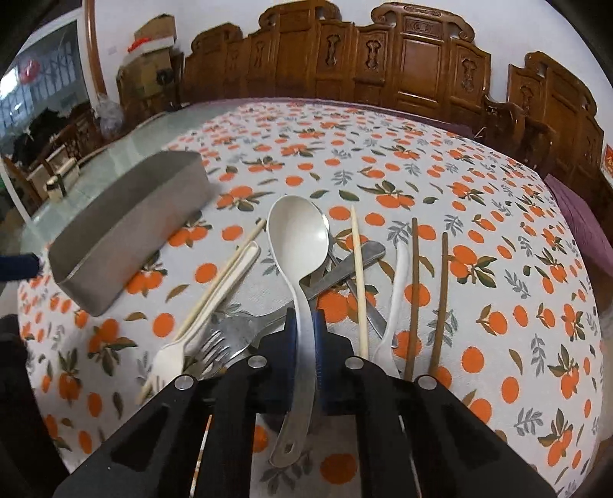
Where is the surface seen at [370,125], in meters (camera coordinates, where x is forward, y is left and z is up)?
(0.415, -0.134, 0.272)

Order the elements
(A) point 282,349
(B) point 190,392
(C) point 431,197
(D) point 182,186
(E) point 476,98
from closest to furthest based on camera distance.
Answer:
(B) point 190,392 < (A) point 282,349 < (D) point 182,186 < (C) point 431,197 < (E) point 476,98

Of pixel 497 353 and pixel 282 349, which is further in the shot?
pixel 497 353

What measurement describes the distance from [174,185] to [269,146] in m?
0.20

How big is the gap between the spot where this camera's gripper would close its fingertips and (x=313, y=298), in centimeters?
3.7

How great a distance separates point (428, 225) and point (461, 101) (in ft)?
3.49

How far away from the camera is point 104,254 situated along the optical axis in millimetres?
148

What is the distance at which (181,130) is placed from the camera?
50.9cm

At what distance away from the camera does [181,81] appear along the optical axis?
53.86 inches

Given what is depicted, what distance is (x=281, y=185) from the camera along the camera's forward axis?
26.5cm

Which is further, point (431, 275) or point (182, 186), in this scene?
point (182, 186)

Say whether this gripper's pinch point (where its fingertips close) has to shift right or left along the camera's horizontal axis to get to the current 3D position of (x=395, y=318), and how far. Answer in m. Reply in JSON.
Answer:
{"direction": "right", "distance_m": 0.062}

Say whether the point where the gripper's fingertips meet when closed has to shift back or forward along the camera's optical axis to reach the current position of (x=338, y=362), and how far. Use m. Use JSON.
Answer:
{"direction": "back", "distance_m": 0.047}

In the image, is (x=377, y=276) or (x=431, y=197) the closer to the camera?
(x=377, y=276)

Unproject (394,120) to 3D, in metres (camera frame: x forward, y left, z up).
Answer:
(0.445, -0.204, 0.314)

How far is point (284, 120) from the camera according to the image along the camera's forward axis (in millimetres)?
449

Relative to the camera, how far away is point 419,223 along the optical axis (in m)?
0.21

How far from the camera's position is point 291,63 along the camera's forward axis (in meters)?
1.01

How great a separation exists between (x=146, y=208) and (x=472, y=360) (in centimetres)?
29.5

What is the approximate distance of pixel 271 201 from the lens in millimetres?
244

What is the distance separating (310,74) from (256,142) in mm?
1044

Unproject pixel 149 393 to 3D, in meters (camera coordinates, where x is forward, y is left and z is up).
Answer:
(0.117, 0.107, -0.093)

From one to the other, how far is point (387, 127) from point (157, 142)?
0.57 meters

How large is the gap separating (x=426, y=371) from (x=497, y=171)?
0.41 meters

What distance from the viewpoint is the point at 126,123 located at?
47.29 inches

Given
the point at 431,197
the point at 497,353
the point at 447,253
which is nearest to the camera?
the point at 497,353

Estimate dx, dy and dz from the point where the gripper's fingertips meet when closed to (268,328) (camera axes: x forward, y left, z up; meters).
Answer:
(0.020, 0.025, -0.009)
